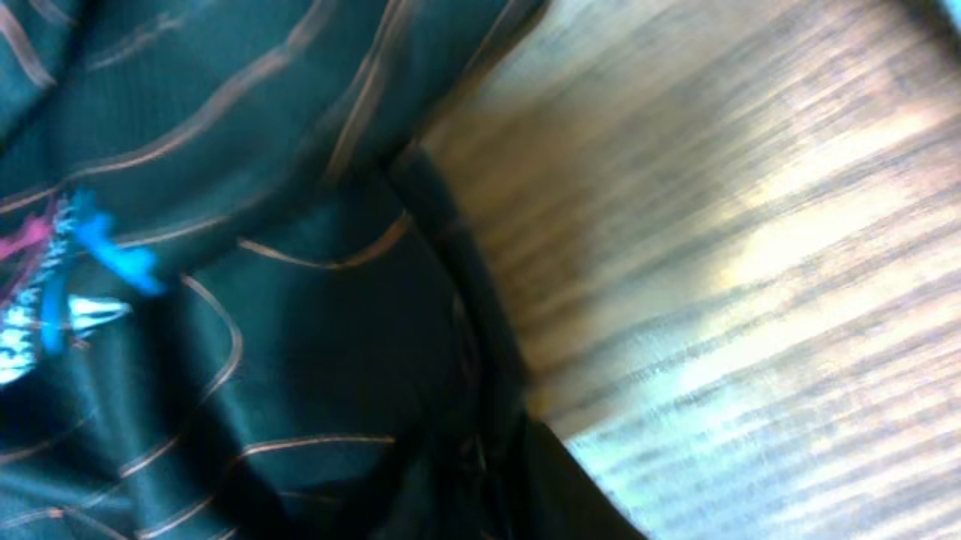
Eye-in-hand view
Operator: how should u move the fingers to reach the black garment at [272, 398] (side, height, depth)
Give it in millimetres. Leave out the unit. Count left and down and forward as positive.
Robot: 36, -14, -3
